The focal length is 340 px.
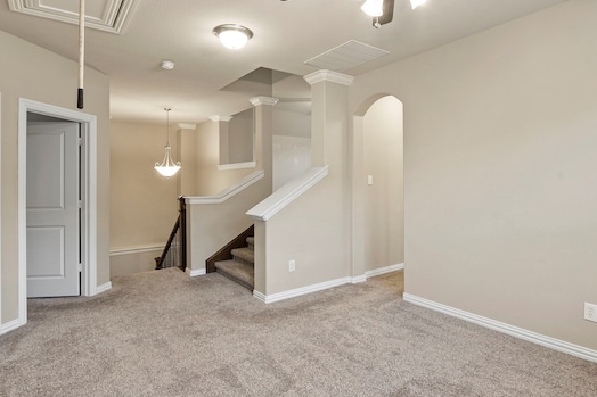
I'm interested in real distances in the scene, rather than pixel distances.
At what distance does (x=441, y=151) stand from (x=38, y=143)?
428 centimetres

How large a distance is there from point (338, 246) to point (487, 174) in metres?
1.87

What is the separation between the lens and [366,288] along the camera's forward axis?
396 cm

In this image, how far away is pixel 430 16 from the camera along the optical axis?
2.53 metres

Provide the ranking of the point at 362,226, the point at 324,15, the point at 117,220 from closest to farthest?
the point at 324,15, the point at 362,226, the point at 117,220

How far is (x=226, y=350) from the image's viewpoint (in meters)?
2.56

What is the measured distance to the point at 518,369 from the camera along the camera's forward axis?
2.22m

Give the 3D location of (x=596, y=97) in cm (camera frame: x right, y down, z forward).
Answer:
(206, -70, 221)

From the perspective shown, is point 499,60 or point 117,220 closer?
point 499,60

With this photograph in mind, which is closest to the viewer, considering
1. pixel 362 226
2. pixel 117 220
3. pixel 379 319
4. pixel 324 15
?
pixel 324 15

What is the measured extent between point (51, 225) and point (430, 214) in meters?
4.06

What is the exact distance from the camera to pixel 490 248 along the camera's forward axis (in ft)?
9.31

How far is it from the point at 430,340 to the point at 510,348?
0.58m

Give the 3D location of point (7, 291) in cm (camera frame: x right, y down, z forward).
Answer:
(-248, 80, 303)

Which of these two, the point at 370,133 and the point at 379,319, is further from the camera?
the point at 370,133

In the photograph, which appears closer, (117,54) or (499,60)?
(499,60)

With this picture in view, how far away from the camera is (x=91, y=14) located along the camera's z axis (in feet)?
8.36

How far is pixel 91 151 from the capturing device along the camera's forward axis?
3.83 metres

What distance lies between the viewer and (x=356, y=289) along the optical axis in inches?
154

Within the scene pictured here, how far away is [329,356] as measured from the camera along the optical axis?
244 centimetres

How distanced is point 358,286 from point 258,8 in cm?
310

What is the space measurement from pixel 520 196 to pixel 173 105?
5.18 metres

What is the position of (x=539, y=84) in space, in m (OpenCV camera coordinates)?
(1.86, -0.88, 2.48)
